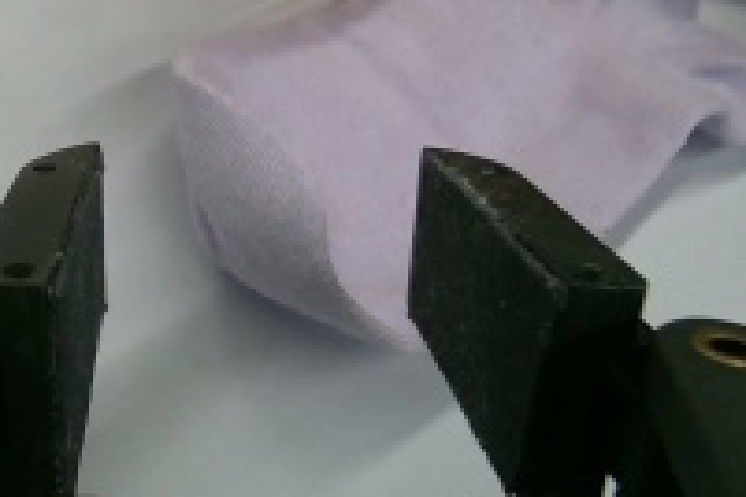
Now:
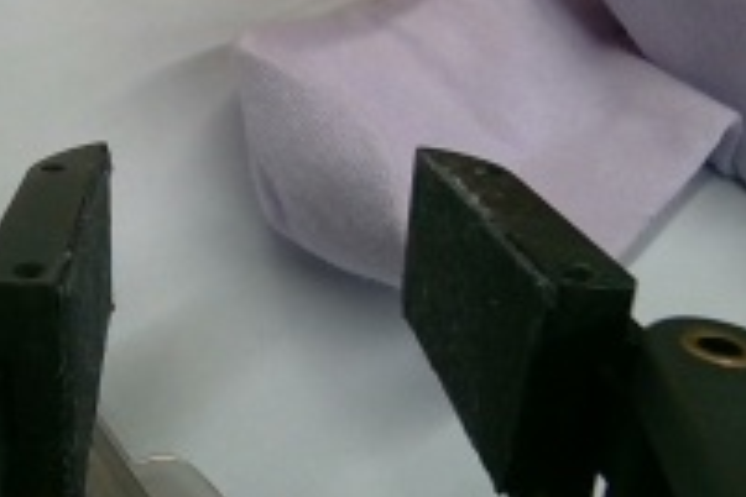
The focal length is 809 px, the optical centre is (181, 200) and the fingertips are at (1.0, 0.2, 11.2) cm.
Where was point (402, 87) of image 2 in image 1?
[356, 97]
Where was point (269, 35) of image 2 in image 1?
[214, 48]
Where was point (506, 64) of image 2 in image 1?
[465, 69]
